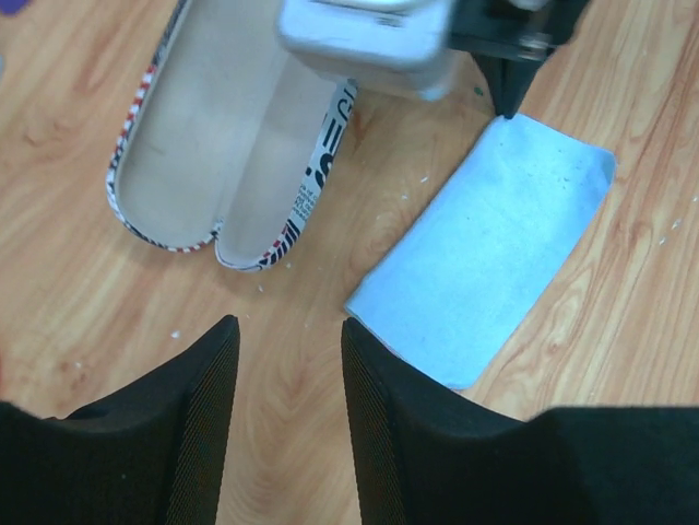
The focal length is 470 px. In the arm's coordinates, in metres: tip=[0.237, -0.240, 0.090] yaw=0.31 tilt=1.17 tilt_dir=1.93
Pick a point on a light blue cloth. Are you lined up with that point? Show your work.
Light blue cloth: pixel (443, 300)
Going straight down, the gripper lands at: (308, 354)
Offset right in the image ≈ 0.065 m
Offset up in the image ≈ 0.025 m
Image right, in the arm's axes = (cos(yaw), sin(yaw)) = (cos(0.31), sin(0.31)) = (0.952, 0.305)
Image up, in the arm's axes = (-sin(yaw), cos(yaw)) = (-0.305, 0.952)
Move = offset right · image right + offset up · image up = 0.065 · (0.952, 0.305) + 0.025 · (-0.305, 0.952) = (0.054, 0.044) m
Target = tip + move = (0.237, -0.240) + (0.054, 0.044) = (0.291, -0.196) m
Distance to move = √(0.054² + 0.044²) = 0.070 m
Lined up (within 0.02 m)? 0.070 ≥ 0.02, so no
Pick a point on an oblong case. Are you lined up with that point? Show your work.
Oblong case: pixel (228, 141)
Going straight down, the gripper lands at: (308, 354)
Offset right in the image ≈ -0.041 m
Offset up in the image ≈ 0.110 m
Image right, in the arm's axes = (cos(yaw), sin(yaw)) = (cos(0.31), sin(0.31)) = (0.952, 0.305)
Image up, in the arm's axes = (-sin(yaw), cos(yaw)) = (-0.305, 0.952)
Move = offset right · image right + offset up · image up = -0.041 · (0.952, 0.305) + 0.110 · (-0.305, 0.952) = (-0.073, 0.092) m
Target = tip + move = (0.237, -0.240) + (-0.073, 0.092) = (0.164, -0.148) m
Distance to move = √((-0.073)² + 0.092²) = 0.117 m
Lined up (within 0.02 m)? 0.117 ≥ 0.02, so no
